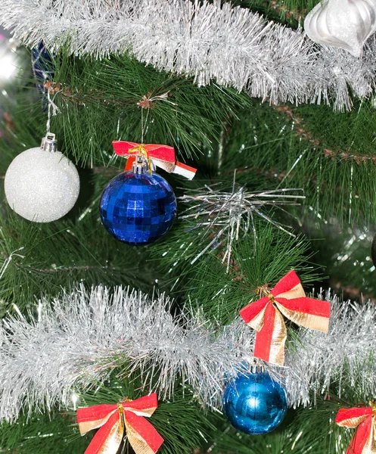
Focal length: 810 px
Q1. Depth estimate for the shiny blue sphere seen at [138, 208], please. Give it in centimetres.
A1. 62.8

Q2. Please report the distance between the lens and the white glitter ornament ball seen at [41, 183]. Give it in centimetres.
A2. 64.5

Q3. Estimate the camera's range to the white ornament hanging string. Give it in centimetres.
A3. 68.8

